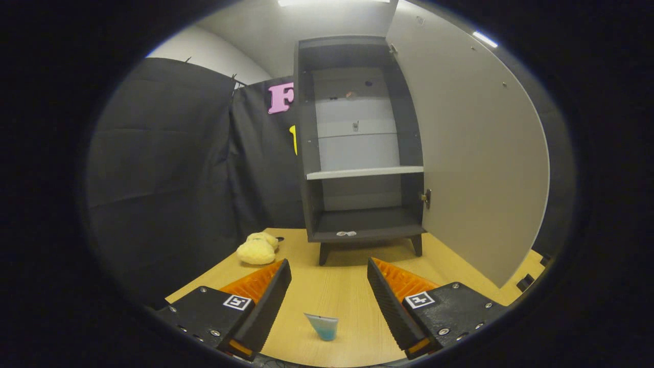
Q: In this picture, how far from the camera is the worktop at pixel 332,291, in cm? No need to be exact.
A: Depth: 34 centimetres.
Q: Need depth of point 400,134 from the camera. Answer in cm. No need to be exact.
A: The depth is 60 centimetres.
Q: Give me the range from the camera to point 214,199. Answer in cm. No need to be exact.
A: 81 centimetres, roughly.
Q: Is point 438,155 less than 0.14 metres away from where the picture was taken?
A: Nope.
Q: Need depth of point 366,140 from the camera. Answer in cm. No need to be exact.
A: About 67 centimetres from the camera.
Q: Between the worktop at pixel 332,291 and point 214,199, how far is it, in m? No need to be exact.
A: Roughly 0.86 metres.
